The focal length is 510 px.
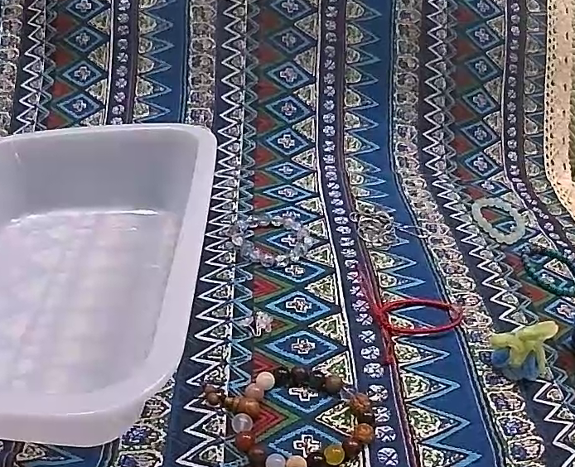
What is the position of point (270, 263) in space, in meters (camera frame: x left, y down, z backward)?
(0.012, 0.022, -0.365)

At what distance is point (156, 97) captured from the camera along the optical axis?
49.2cm

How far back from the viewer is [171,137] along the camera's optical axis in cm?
39.7

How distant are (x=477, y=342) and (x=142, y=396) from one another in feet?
0.742

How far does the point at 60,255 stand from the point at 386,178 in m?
0.305

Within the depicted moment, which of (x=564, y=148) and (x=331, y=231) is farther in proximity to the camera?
(x=564, y=148)

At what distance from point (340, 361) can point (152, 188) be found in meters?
0.216

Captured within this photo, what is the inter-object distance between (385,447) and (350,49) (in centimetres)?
40.2

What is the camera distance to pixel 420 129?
0.524 meters

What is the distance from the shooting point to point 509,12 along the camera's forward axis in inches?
19.83

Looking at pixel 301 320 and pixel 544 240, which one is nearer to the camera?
pixel 301 320

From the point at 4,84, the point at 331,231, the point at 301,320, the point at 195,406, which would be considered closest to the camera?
the point at 195,406

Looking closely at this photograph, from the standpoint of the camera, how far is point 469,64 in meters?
0.517

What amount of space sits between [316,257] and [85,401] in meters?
0.229

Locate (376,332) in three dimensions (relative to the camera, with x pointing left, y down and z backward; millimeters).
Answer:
(-57, 61, -317)

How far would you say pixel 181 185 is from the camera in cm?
40.1

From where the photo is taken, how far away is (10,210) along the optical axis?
39.7 cm

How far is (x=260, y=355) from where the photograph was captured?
11.63 inches

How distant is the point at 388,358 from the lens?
0.297 metres

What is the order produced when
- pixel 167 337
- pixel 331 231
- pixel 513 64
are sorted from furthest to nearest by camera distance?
pixel 513 64
pixel 331 231
pixel 167 337

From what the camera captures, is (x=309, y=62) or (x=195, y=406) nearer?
(x=195, y=406)

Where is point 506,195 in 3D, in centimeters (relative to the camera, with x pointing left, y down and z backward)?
(-22.5, -4.6, -49.1)

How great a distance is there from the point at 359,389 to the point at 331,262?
11.7 centimetres
